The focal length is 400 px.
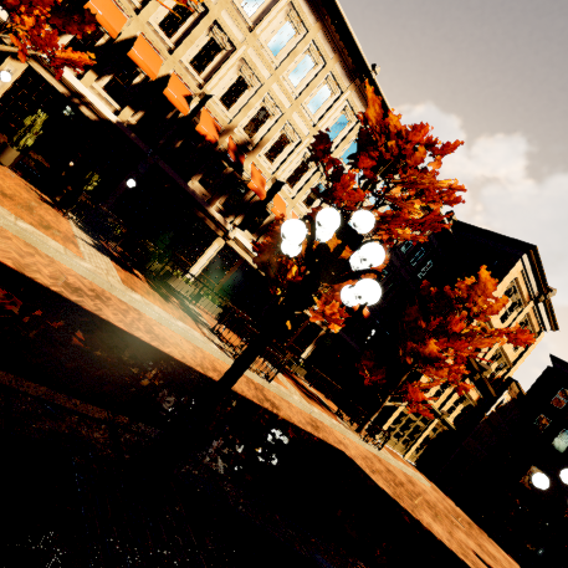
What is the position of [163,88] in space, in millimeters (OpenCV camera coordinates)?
(-4531, -7340, 14317)

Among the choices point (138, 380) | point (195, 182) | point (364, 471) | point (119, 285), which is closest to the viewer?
point (138, 380)

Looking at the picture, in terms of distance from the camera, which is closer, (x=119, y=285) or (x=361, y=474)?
(x=119, y=285)

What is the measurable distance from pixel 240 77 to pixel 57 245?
1081 centimetres

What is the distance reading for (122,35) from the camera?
1283 cm

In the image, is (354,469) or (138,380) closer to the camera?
(138,380)

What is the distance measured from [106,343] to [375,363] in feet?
55.9

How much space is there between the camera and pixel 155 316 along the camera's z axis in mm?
10595

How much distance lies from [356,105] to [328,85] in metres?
1.86

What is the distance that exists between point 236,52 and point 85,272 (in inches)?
439

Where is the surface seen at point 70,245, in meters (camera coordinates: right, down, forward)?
(-5.64, -1.01, 10.00)

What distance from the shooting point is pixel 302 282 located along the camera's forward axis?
13.8 feet

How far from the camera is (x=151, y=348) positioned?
8389 millimetres

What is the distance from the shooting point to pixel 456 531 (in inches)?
748

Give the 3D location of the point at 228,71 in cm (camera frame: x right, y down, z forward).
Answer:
(-222, -844, 1531)

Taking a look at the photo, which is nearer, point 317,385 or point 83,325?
point 83,325

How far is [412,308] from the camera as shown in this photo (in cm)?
2110

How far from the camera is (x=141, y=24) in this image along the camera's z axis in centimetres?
1300

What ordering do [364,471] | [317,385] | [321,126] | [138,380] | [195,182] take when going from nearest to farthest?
[138,380]
[364,471]
[195,182]
[321,126]
[317,385]

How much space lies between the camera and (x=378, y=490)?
540 inches

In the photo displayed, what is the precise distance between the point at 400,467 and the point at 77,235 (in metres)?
20.6

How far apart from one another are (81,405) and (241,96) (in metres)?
15.0

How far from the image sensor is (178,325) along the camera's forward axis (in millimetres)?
11507
